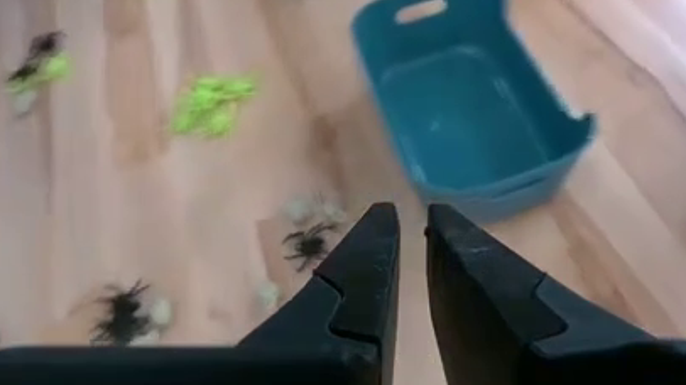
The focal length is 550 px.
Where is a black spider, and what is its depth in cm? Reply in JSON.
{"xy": [311, 247], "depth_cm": 32.5}
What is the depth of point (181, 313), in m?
0.314
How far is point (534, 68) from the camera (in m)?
0.332
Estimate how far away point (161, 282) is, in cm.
32.7
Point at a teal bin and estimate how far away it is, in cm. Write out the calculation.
Position in the image: (492, 142)
Edges: (390, 138), (533, 62)
Apparent size = sqrt((533 - 390)^2 + (138 - 62)^2) = 162 px
Physical size ≈ 10.1 cm
Depth = focal length * physical size / apparent size = 550 * 10.1 / 162 = 34.3 cm
